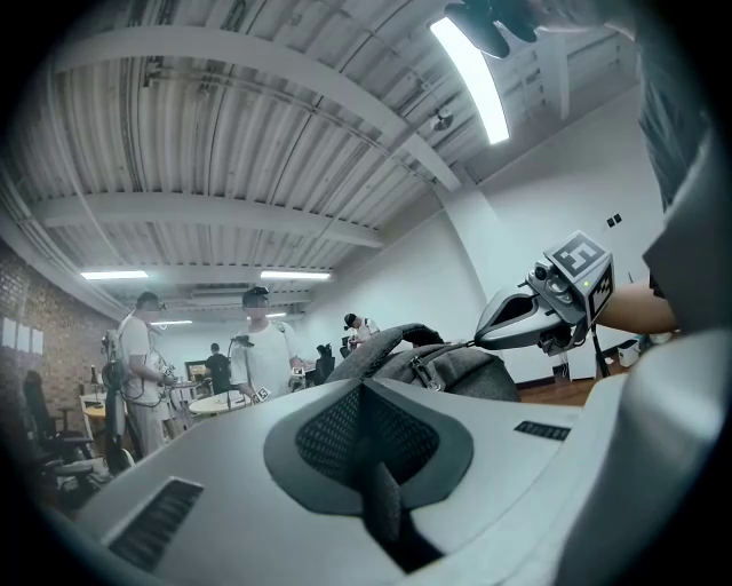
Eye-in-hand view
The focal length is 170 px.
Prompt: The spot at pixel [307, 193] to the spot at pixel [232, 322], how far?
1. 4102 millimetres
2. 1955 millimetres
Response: 1

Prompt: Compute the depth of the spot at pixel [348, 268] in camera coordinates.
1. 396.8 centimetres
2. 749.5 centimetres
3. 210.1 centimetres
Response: 1

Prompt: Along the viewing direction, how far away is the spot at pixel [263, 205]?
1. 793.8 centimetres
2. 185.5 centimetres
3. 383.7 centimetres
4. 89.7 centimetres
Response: 2

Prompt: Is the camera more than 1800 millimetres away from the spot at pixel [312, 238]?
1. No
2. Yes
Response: 2

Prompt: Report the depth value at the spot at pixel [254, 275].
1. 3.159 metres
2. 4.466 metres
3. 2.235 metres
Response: 1

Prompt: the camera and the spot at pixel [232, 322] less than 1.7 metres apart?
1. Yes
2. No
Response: 2

